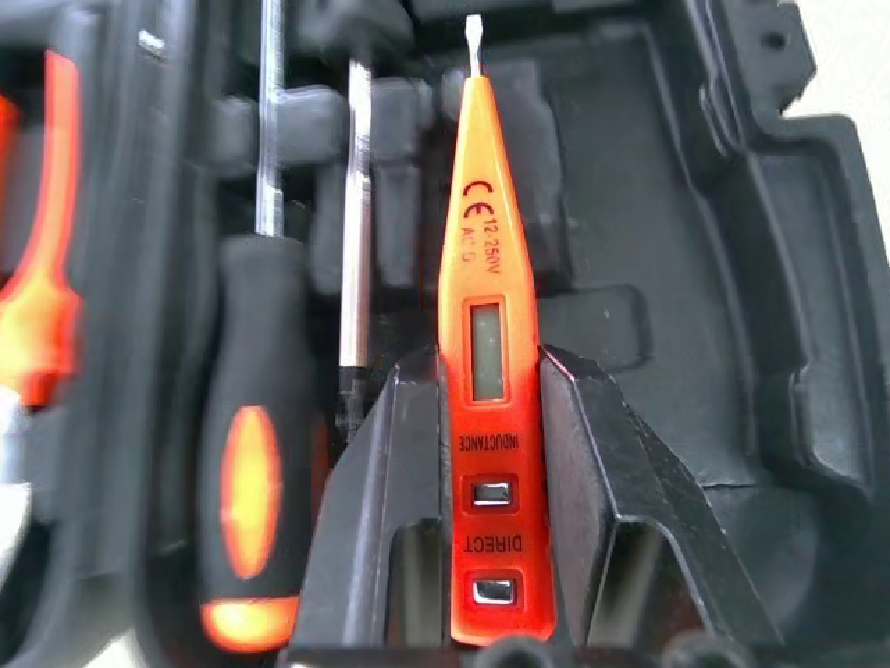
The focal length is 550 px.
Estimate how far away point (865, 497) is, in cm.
9.2
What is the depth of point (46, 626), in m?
0.104
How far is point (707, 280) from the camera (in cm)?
11.9
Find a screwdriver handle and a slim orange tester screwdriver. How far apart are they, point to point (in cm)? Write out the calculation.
Screwdriver handle: pixel (252, 489), depth ≈ 10.2 cm
Slim orange tester screwdriver: pixel (488, 252), depth ≈ 9.7 cm
Difference in the image plane ≈ 6.1 cm
Depth difference = 10.2 − 9.7 = 0.5 cm
Total distance = √(difference in the image plane² + depth difference²) = √(6.1² + 0.5²) = 6.1 cm
